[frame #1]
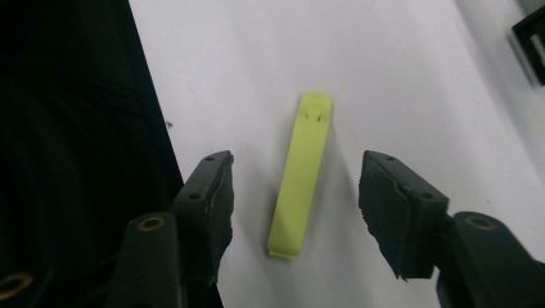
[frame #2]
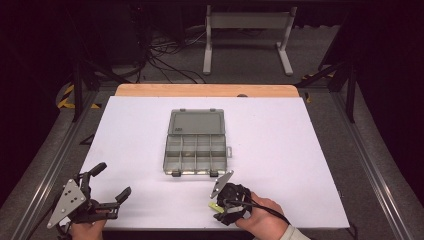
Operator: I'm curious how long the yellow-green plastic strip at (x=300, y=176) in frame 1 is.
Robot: 6.8 cm
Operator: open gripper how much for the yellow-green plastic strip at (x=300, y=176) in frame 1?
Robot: 1.3 cm
